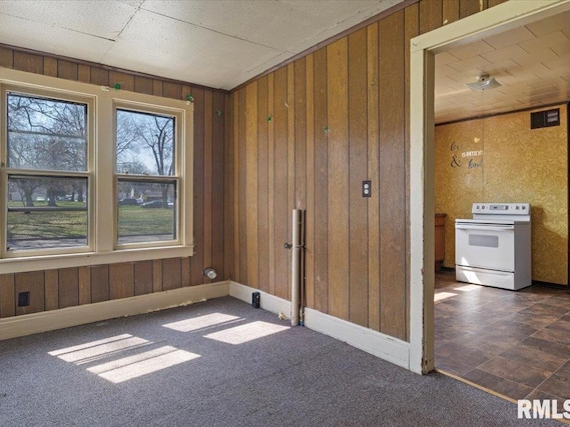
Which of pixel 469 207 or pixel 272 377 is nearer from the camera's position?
pixel 272 377

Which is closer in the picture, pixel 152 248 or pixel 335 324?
pixel 335 324

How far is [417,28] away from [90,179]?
9.88 ft

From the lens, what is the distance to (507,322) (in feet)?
10.9

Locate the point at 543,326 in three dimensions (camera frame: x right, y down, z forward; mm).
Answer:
(2307, 1011, 3210)

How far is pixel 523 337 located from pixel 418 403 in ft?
5.17

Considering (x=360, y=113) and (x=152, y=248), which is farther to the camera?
(x=152, y=248)

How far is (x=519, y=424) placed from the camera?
1.80 m

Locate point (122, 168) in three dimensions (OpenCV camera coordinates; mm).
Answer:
(-1628, -452, 3525)

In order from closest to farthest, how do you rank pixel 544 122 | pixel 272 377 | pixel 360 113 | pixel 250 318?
pixel 272 377 < pixel 360 113 < pixel 250 318 < pixel 544 122

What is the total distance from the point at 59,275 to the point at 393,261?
2.88 meters

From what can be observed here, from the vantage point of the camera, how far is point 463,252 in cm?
503

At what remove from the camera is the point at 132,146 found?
3606 mm

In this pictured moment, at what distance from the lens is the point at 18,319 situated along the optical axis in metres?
2.95

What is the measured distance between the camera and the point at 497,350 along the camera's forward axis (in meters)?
2.70

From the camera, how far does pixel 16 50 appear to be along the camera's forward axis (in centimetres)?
294

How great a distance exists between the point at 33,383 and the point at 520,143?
5900 millimetres

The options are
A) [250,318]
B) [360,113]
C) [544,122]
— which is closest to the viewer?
[360,113]

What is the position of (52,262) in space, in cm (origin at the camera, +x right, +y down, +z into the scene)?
(-206, 44, 310)

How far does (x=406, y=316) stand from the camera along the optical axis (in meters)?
2.40

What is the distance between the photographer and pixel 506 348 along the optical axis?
2.73m

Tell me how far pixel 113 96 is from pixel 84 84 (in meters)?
0.26

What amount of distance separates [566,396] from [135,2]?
11.7 ft
